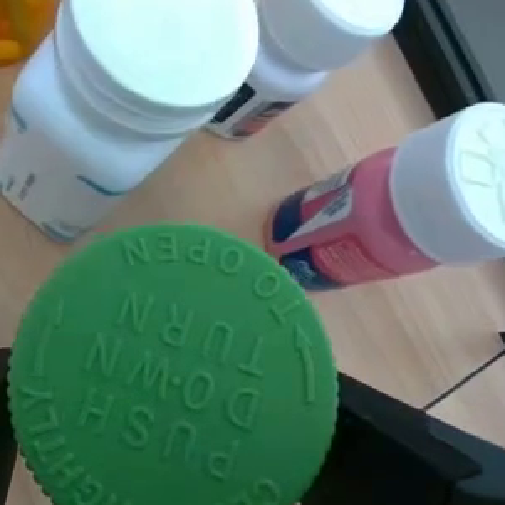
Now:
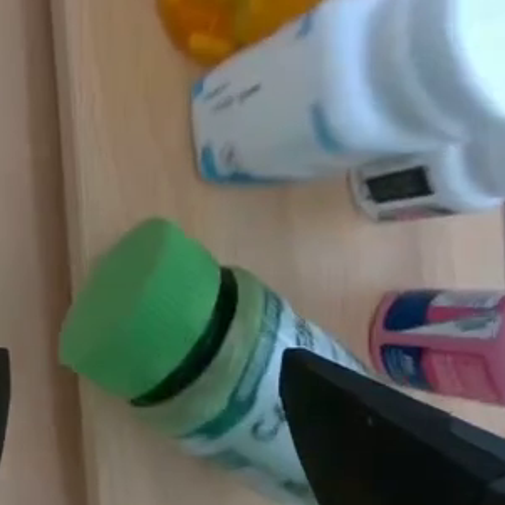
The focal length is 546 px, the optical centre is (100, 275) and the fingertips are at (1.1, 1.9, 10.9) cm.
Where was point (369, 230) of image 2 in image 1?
[234, 150]
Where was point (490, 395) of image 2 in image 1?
[379, 269]
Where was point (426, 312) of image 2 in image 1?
[301, 212]
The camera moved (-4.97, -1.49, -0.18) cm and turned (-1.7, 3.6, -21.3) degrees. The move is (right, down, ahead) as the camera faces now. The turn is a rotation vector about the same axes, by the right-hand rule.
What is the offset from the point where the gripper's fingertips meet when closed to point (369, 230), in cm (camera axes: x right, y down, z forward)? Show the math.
Same point in image 1: (234, 150)
Lens distortion: small
With the camera's turn undone = (234, 150) rotated by (1.7, -3.6, 21.3) degrees = (238, 186)
Parallax in x = 238 - 369 = -131 px
Pixels from centre = 238 - 100 = 138 px
Depth = (focal length * move right - pixels from centre * move ahead) / parallax = (546 * (-4.97) - 138 * (-0.18)) / (-131) = (-2713.62 - (-24.84)) / (-131) = -2688.78 / (-131) = 20.5 cm
Right of the camera = (x - centre x) * depth / focal length = (369 - 100) * 20.5 / 546 = 10.1 cm
Down from the camera = (y - centre y) * depth / focal length = (230 - 275) * 20.5 / 546 = -1.7 cm
Offset = (right, down, depth) - fingertips = (10.1, -1.7, 20.5) - (1.1, 1.9, 10.9) = (9.0, -3.6, 9.6) cm
Between the fingers? no
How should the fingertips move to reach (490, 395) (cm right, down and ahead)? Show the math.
Same point in image 1: (379, 269)
Lens distortion: small
With the camera's turn undone = (379, 269) rotated by (1.7, -3.6, 21.3) degrees = (324, 346)
Parallax in x = 324 - 490 = -166 px
Pixels from centre = 324 - 100 = 224 px
Depth = (focal length * move right - pixels from centre * move ahead) / parallax = (546 * (-4.97) - 224 * (-0.18)) / (-166) = (-2713.62 - (-40.32)) / (-166) = -2673.3 / (-166) = 16.1 cm
Right of the camera ≈ 11.7 cm
Down from the camera ≈ 3.6 cm
Offset = (right, down, depth) - fingertips = (11.7, 3.6, 16.1) - (1.1, 1.9, 10.9) = (10.6, 1.7, 5.2) cm
Between the fingers? no
